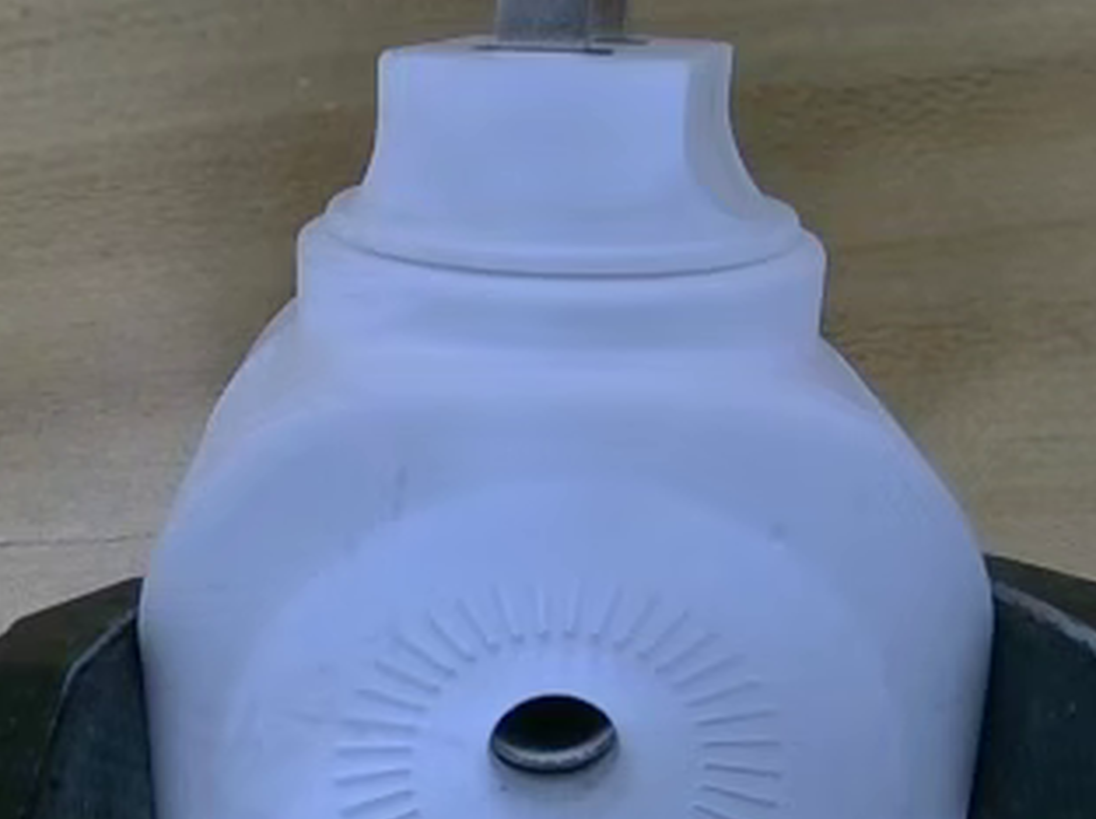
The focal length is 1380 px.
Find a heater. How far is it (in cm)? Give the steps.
Location: (569, 715)
Edges: (221, 401), (947, 492)
Size in pixels = sqrt((947 - 221)**2 + (492 - 401)**2) = 732 px
Actual size ~ 4.7 cm
Distance = focal length * actual size / size in pixels = 1380 * 4.7 / 732 = 8.9 cm
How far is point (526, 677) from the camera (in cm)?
8.6
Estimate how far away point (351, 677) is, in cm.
8.6
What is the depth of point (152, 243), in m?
0.114
